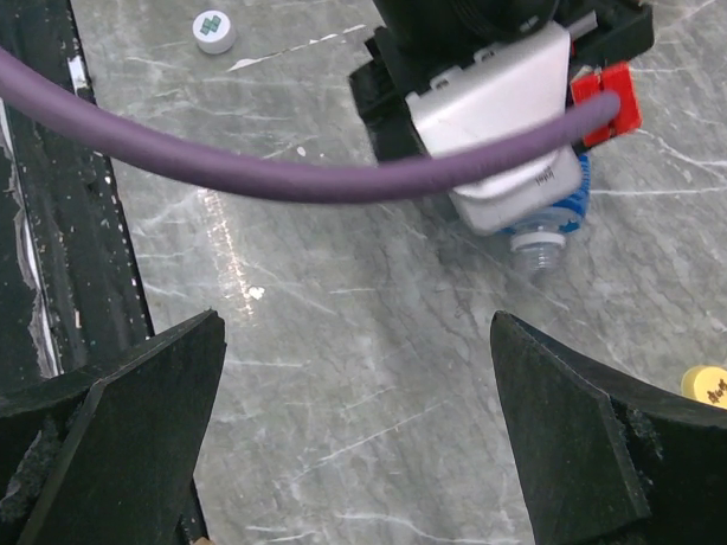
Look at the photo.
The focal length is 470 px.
How far away from the viewer does the surface at (465, 352) sit? Answer: approximately 30.4 centimetres
distance from the surface at (668, 514) to the surface at (465, 352)? Answer: approximately 24.4 centimetres
Give me the range from the camera to the surface at (491, 83). Answer: approximately 14.2 centimetres
Which of these is closer to the viewer: the surface at (668, 514) or the surface at (397, 366)? Answer: the surface at (668, 514)
